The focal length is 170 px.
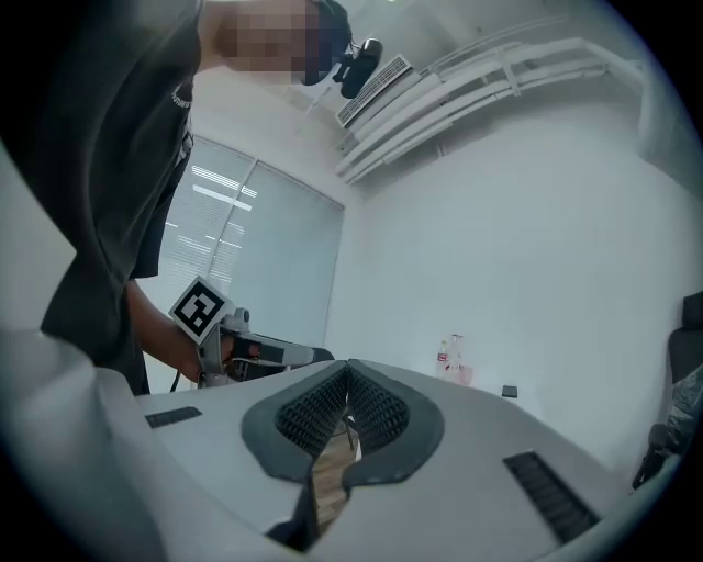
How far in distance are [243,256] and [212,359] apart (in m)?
1.31

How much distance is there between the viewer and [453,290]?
3.340 feet

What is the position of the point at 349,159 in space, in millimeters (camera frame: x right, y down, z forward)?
(5, -1346, 1659)

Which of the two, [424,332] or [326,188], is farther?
[326,188]

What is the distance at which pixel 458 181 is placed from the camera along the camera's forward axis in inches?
44.49

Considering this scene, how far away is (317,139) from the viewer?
1.76 metres

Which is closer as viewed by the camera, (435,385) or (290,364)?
(435,385)

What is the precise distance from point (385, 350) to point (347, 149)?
2398 millimetres

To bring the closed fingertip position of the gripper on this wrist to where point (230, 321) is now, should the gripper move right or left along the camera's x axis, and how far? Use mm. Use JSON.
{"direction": "left", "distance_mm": 135}

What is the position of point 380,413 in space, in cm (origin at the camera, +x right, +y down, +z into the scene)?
(1.5, 6.6, 6.7)

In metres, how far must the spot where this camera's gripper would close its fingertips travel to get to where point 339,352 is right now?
1.56

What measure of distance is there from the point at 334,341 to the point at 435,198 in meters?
1.63

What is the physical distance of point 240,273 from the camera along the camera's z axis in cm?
118.8

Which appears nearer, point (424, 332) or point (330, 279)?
point (424, 332)

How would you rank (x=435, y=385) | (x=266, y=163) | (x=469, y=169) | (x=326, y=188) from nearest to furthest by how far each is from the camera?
(x=435, y=385) → (x=469, y=169) → (x=266, y=163) → (x=326, y=188)

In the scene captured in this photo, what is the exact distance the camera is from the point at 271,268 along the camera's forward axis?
4.446 ft

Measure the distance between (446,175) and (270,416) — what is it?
1788mm

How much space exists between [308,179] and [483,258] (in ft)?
5.87

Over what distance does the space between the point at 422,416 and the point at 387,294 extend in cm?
143.4

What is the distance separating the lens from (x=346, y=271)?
5.860 feet

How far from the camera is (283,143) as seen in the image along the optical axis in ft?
4.83

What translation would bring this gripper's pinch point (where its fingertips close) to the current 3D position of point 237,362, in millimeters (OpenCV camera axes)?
(-127, 50, 59)

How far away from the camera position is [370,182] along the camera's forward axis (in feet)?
7.04

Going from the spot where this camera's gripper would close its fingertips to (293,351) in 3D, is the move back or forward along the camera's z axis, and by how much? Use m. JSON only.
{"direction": "forward", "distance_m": 0.088}

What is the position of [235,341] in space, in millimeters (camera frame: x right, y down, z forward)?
(-133, 75, 166)

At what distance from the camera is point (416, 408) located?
52 mm

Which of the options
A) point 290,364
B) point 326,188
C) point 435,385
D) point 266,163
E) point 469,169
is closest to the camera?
point 435,385
